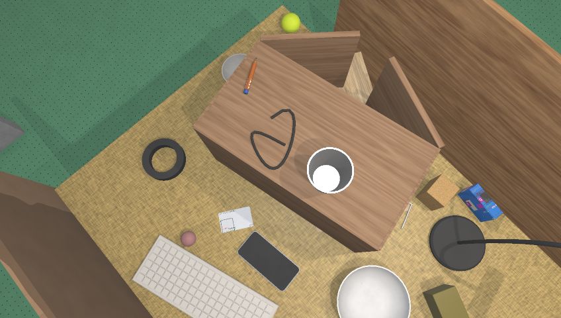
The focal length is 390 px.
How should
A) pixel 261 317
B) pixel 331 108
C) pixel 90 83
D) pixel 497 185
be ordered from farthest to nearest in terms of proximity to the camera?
pixel 90 83 > pixel 497 185 > pixel 261 317 > pixel 331 108

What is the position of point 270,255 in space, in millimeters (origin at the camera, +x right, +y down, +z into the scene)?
(-26, 249, 1008)

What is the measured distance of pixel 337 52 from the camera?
0.93 m

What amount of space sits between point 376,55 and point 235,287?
1.08 metres

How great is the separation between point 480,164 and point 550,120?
45.8cm

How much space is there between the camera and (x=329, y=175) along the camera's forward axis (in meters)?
0.78

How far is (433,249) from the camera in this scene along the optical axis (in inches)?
39.27

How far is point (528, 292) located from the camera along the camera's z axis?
0.98 meters

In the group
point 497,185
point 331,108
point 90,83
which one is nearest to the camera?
point 331,108

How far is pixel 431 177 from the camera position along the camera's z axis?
1.06m

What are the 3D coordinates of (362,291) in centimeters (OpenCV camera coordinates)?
(20.7, 33.5, 98.7)

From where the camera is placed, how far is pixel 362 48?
1.63 m

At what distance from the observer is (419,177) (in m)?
0.78

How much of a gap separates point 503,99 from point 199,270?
1.02m

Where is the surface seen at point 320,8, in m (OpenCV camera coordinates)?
(0.229, -0.855, 2.229)

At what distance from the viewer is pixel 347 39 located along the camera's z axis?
2.875ft

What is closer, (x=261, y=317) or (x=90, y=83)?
(x=261, y=317)

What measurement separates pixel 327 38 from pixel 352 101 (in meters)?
0.16

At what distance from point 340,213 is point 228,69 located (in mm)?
582

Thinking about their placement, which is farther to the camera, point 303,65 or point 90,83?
point 90,83

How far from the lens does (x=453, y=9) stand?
1105 millimetres

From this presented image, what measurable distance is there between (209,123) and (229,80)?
0.344ft

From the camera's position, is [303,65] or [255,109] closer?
[255,109]
